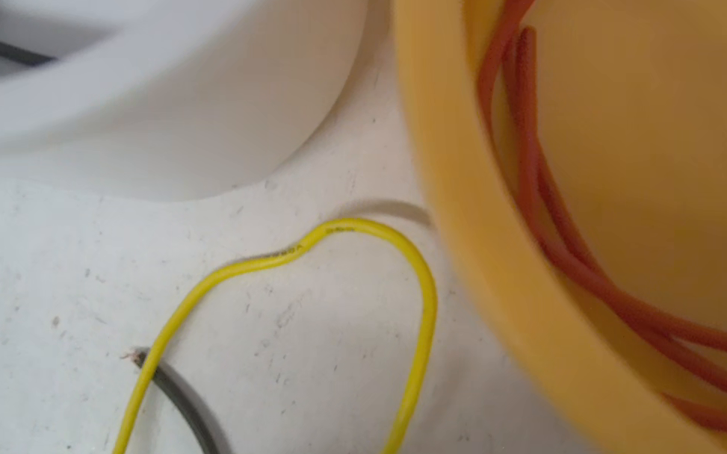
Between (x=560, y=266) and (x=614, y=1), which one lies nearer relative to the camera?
(x=560, y=266)

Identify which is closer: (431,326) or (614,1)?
(431,326)

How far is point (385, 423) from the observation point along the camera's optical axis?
0.10 meters

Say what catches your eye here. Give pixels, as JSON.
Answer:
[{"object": "yellow wire", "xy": [349, 225]}]

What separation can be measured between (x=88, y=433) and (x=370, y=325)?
72mm

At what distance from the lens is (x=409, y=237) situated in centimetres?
11.3

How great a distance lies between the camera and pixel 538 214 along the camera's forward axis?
0.11m

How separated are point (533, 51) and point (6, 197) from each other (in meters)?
0.13

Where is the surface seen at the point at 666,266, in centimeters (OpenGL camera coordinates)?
(6.0, -0.9, -11.2)

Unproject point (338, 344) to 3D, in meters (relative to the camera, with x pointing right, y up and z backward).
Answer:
(-0.006, -0.025, -0.111)

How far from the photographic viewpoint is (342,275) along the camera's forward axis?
0.376ft

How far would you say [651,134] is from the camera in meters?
0.12

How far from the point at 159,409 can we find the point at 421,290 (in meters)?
0.07

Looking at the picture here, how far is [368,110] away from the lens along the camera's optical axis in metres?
0.12

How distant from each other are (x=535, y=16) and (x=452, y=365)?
0.07 metres

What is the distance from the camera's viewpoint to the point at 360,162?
120 millimetres

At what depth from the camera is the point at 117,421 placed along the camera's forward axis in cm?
10.6

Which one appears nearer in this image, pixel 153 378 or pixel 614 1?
pixel 153 378
